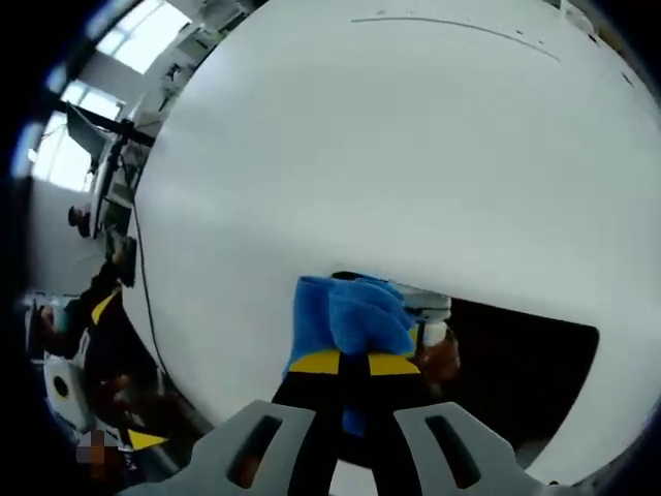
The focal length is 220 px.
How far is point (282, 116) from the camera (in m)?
0.180
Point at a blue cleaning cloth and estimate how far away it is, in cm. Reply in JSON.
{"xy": [356, 317], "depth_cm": 10.2}
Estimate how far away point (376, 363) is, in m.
0.091
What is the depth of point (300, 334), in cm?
11.7
